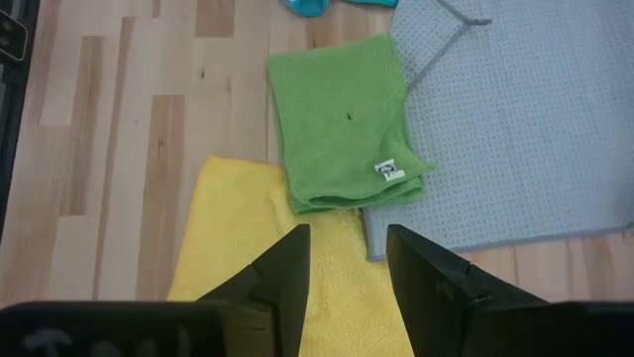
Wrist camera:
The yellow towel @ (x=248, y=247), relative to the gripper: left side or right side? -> Left
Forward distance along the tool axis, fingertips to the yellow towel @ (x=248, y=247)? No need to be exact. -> 194 mm
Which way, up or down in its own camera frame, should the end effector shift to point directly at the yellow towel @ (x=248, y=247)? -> Down
